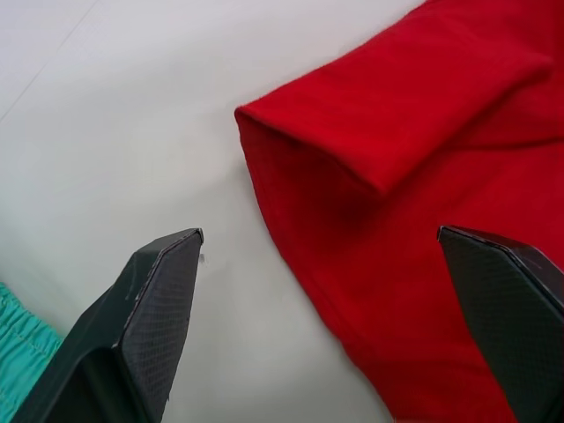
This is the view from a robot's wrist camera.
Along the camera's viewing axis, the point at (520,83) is 14.2 cm out.
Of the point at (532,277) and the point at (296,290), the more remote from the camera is the point at (296,290).
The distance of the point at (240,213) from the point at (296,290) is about 3.9 cm.
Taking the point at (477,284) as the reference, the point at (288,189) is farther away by 5.5 cm.
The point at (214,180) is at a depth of 14.9 cm.
